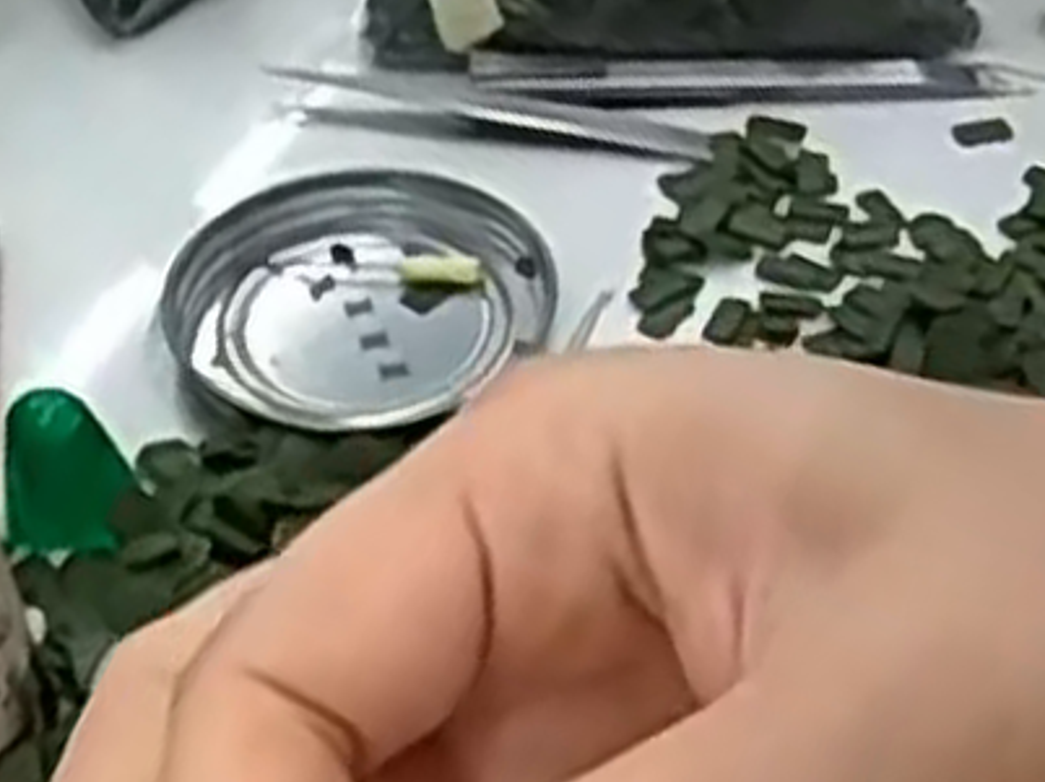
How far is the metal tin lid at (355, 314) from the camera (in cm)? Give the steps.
Edge pixels: (159, 299), (558, 299)
Real size ~ 8.5 cm
Size in the image = 558 - 159 = 399 px
Focal length ~ 1920 px
Distance = focal length * real size / size in the image = 1920 * 8.5 / 399 = 40.9 cm
